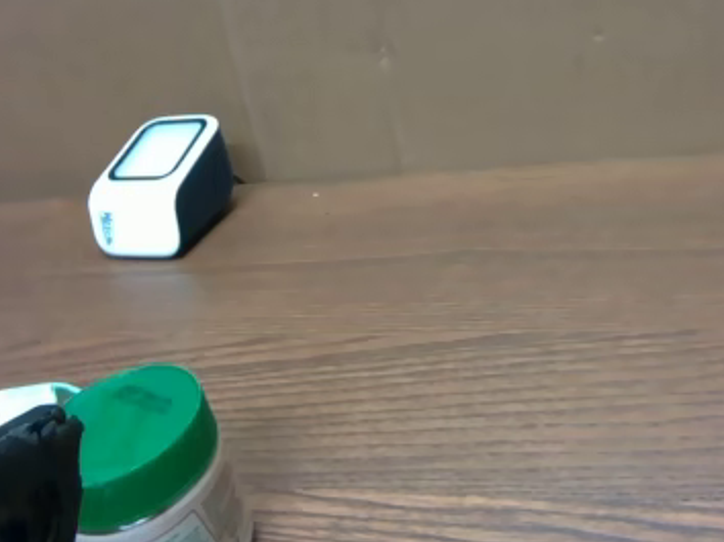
How far are you from the jar at pixel (148,461)? Measure from the fingertips. Measure in inches.
Estimated at 7.5 inches.
